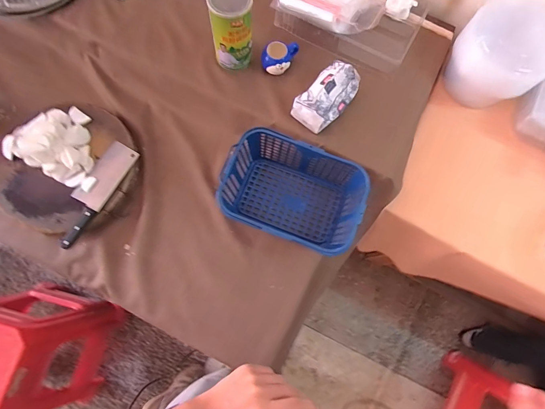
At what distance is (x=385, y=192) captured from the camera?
83.0cm

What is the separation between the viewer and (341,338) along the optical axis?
1444mm

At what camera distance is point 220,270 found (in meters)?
0.831

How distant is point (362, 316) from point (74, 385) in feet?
3.882

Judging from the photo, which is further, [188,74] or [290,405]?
[188,74]

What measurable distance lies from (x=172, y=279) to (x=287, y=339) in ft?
1.100

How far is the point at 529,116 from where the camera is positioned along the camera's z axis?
0.849 meters

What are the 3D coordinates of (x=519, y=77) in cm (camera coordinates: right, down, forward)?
(63.1, -32.5, 81.8)

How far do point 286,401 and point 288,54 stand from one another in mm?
777

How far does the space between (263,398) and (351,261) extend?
47.59 inches

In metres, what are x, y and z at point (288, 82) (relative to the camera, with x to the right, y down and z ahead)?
(0.043, -0.333, 0.879)

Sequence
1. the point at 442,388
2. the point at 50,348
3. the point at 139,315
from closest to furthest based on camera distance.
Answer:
1. the point at 139,315
2. the point at 50,348
3. the point at 442,388

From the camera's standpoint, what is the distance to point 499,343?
138.8 centimetres

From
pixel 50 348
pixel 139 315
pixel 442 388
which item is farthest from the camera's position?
pixel 442 388

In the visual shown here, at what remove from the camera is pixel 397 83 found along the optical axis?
83.7 centimetres

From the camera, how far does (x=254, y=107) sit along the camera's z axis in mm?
872

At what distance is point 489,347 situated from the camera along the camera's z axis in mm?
1404

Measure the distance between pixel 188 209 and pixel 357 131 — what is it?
506mm

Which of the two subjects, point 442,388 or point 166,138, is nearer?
point 166,138

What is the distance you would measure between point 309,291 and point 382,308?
0.801m

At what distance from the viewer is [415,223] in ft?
2.982

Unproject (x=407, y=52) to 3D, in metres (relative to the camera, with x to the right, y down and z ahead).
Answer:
(0.361, -0.408, 0.860)

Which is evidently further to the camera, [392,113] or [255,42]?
[255,42]
